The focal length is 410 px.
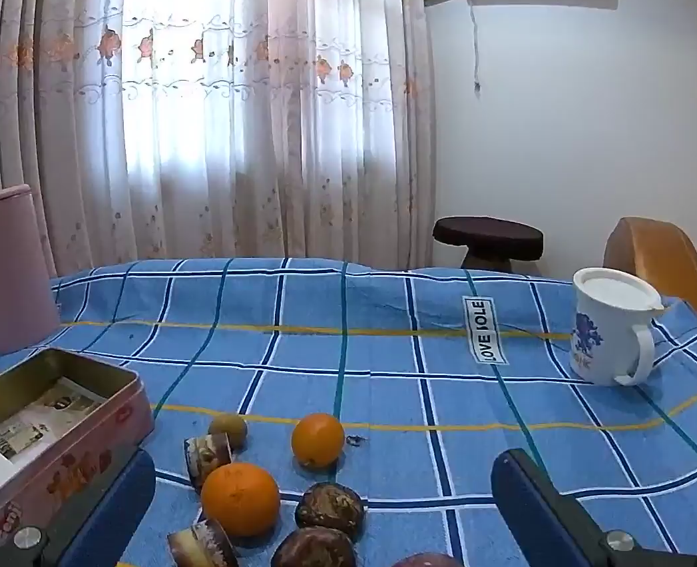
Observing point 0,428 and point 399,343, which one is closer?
point 0,428

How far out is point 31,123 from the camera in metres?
0.79

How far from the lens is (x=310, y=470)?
25.6 centimetres

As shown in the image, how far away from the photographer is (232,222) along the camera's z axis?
1470mm

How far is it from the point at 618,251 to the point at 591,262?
85.5 cm

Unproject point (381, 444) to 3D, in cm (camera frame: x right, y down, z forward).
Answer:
(2.5, 11.6, 28.0)

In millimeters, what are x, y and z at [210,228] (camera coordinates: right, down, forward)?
(-480, -202, 1377)

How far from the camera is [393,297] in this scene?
0.46 meters

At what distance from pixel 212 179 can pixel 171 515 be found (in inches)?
51.62

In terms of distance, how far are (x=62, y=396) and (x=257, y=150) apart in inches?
50.72

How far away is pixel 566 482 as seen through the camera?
22.8cm

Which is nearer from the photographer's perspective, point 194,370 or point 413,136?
point 194,370

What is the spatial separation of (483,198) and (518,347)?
7.337 ft

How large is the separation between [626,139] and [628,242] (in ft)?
3.73

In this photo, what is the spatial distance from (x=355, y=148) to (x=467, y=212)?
94.7 centimetres

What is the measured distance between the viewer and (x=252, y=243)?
60.61 inches

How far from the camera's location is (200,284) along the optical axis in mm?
499

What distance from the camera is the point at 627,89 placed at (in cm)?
175.2

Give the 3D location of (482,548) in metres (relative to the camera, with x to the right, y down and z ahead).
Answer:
(0.079, 0.145, 0.186)

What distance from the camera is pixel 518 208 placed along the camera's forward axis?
2.35 m

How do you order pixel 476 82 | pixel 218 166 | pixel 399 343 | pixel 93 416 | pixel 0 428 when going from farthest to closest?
pixel 476 82 > pixel 218 166 > pixel 399 343 > pixel 0 428 > pixel 93 416

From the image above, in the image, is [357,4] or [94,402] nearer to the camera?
[94,402]

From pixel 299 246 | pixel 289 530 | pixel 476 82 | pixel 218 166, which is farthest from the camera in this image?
pixel 476 82
